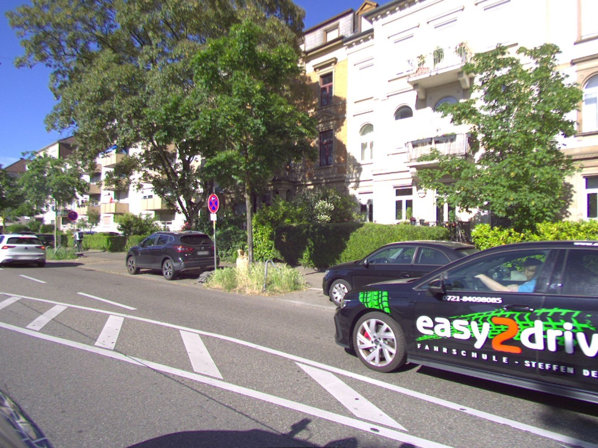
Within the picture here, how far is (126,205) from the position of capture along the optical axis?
143ft

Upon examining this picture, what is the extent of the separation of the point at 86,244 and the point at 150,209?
6790 mm

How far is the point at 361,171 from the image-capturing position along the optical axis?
2215cm

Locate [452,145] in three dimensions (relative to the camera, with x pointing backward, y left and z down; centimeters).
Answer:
(-1591, -663, -329)

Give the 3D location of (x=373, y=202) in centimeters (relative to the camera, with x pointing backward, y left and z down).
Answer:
(-2177, -436, -121)

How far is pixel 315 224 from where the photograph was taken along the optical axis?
48.9 feet

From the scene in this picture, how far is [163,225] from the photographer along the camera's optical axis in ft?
127

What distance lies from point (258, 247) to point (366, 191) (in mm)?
8237

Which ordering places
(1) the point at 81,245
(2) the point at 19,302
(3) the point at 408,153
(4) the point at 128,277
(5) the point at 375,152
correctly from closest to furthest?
(2) the point at 19,302 → (4) the point at 128,277 → (3) the point at 408,153 → (5) the point at 375,152 → (1) the point at 81,245

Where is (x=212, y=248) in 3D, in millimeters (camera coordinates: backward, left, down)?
(-13132, 3006, 815)

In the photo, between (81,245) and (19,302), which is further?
(81,245)

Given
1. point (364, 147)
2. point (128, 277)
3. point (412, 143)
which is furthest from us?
point (364, 147)

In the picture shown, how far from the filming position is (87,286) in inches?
431

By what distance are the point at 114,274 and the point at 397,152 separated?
14.0m

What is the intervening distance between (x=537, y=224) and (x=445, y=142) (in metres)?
6.42

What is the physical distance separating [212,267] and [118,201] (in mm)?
38275

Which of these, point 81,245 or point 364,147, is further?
point 81,245

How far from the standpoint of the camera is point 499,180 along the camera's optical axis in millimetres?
10649

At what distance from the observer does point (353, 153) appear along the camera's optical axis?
2256 centimetres

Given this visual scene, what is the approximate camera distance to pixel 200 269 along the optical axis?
1263 centimetres

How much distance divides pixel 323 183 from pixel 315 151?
41.1ft

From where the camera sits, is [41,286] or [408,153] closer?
[41,286]

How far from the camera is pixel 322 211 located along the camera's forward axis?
18362 mm
